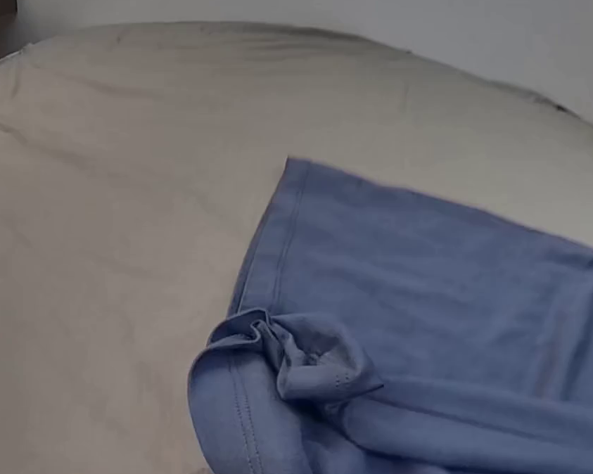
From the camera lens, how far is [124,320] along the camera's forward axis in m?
0.20

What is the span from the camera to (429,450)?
0.488 ft

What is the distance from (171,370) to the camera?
184 mm

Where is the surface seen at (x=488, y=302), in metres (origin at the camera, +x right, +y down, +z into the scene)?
(0.130, 0.039, 0.250)

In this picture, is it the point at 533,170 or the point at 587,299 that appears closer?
the point at 587,299

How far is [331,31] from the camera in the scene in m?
1.08

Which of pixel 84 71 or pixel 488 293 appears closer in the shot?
pixel 488 293

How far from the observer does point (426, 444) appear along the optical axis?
0.494 ft

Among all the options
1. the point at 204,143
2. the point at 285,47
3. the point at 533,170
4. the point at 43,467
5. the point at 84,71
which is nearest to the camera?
the point at 43,467

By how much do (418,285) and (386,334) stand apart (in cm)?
5.5

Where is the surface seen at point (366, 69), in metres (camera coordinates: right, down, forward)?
(0.135, -0.347, 0.778)

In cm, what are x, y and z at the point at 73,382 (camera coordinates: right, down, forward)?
(-11.2, 6.6, 17.0)

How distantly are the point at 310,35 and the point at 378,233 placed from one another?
91.9 cm

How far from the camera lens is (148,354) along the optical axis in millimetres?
189

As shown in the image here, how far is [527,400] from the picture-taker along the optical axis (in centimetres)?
17.3

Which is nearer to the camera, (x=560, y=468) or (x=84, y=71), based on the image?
(x=560, y=468)

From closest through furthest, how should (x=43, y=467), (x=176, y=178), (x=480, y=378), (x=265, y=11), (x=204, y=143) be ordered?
(x=43, y=467)
(x=480, y=378)
(x=176, y=178)
(x=204, y=143)
(x=265, y=11)

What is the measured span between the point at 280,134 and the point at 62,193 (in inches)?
8.83

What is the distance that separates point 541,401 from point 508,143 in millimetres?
494

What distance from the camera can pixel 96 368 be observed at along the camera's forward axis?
0.585ft

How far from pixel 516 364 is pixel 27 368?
273mm

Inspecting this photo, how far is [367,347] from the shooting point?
20.2 cm

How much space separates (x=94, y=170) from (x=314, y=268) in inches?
8.75
